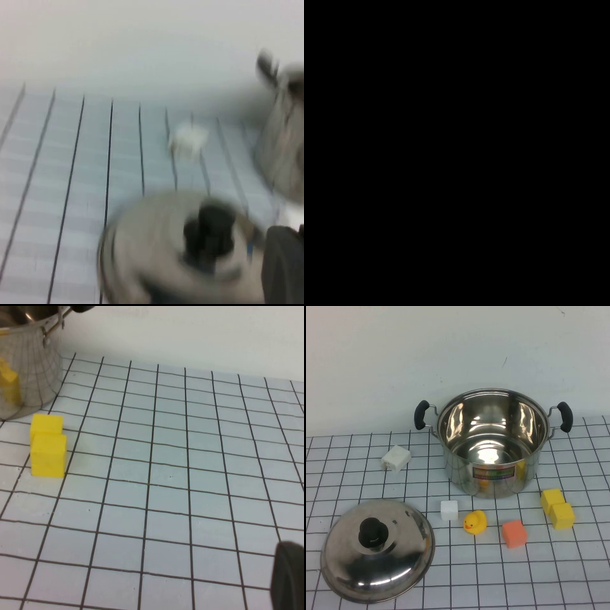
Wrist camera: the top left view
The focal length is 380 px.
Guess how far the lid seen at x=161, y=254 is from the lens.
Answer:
approximately 37.6 centimetres
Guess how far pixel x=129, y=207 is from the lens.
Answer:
approximately 44.3 centimetres
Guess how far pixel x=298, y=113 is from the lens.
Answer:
approximately 51.6 centimetres
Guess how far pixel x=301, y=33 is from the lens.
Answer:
approximately 65.3 centimetres
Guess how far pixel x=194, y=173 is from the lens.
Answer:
approximately 57.4 centimetres
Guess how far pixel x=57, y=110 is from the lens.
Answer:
approximately 62.4 centimetres
